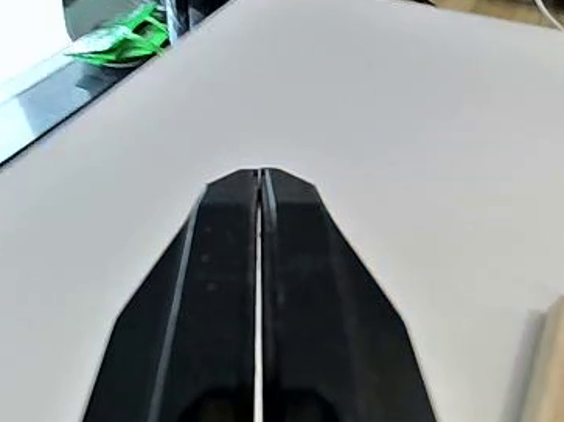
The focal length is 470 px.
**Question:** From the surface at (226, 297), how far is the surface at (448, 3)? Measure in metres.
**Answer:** 0.447

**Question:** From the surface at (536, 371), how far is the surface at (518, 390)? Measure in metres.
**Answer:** 0.010

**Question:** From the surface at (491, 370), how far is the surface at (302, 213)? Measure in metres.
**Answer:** 0.160

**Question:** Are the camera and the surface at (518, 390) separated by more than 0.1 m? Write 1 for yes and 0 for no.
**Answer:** 1

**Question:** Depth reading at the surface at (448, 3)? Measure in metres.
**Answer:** 0.427

